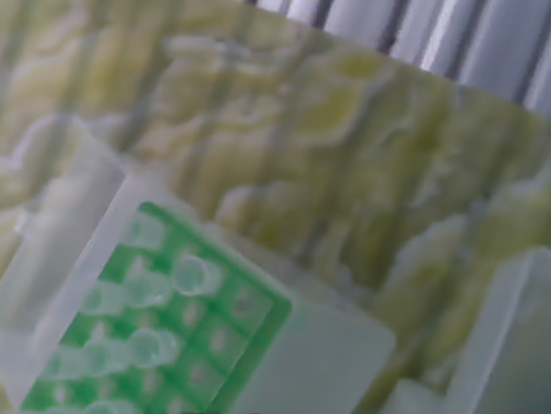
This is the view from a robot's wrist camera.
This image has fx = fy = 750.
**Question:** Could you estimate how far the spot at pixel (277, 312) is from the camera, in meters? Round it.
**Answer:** Depth: 0.29 m.

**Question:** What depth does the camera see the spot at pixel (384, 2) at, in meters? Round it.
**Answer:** I'd estimate 0.43 m.

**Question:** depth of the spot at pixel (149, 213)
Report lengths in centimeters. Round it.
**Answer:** 32 cm, roughly.

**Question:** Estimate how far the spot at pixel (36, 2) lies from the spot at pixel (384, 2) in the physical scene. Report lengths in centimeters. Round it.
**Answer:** They're about 20 cm apart.

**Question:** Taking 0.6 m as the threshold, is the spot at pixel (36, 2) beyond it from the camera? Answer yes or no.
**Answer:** No.

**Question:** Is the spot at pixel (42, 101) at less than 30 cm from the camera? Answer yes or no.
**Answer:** No.

